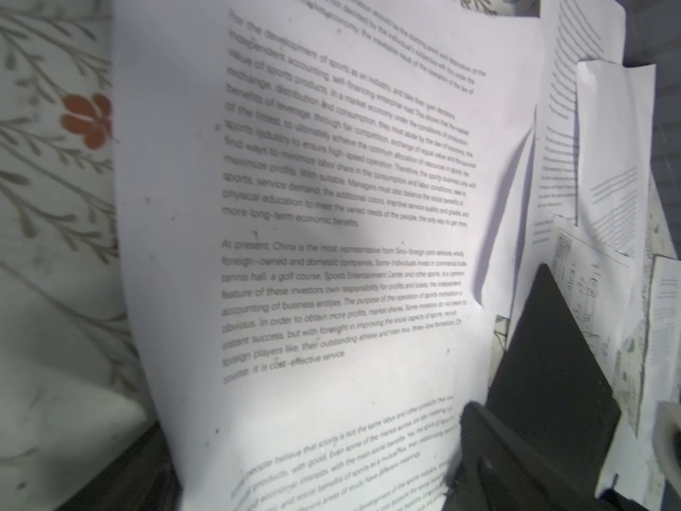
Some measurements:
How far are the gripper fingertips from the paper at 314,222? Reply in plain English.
7 cm.
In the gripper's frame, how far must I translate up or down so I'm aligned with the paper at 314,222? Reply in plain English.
The gripper's vertical error to the paper at 314,222, expressed in its own frame, is 5 cm up.
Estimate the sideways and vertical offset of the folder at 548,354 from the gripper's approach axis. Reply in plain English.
You'd move 19 cm to the right and 9 cm down.
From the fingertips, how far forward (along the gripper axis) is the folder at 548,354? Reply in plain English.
12 cm forward.
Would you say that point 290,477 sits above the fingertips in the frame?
No.
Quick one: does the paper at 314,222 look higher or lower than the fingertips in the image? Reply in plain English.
In the image, the paper at 314,222 appears higher than the fingertips.
